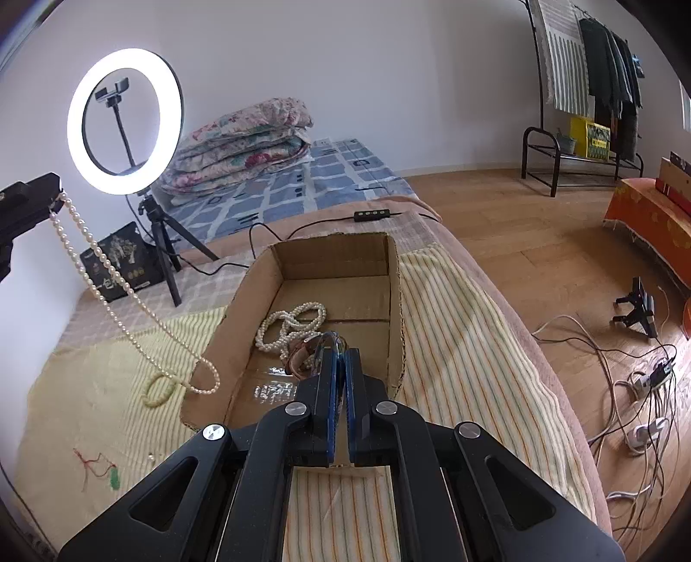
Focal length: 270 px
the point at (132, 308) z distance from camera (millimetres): 433
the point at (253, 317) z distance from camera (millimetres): 303
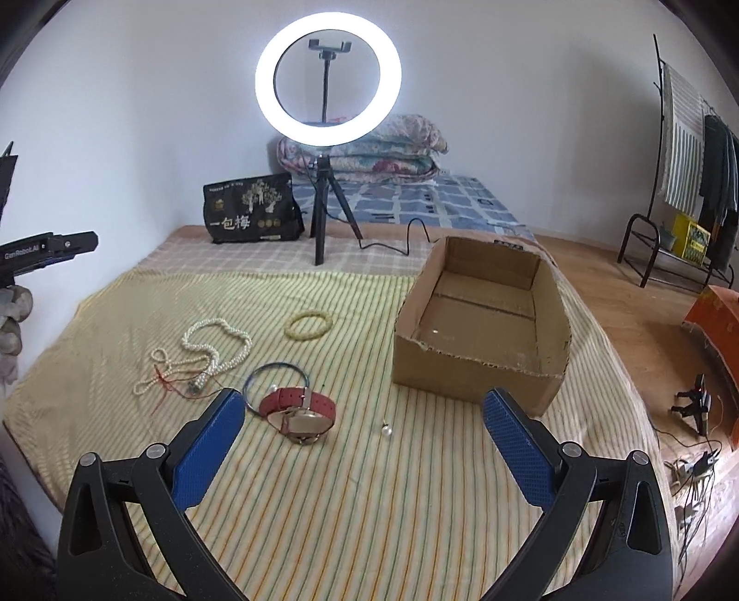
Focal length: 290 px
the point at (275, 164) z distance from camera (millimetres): 1209
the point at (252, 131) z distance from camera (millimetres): 955
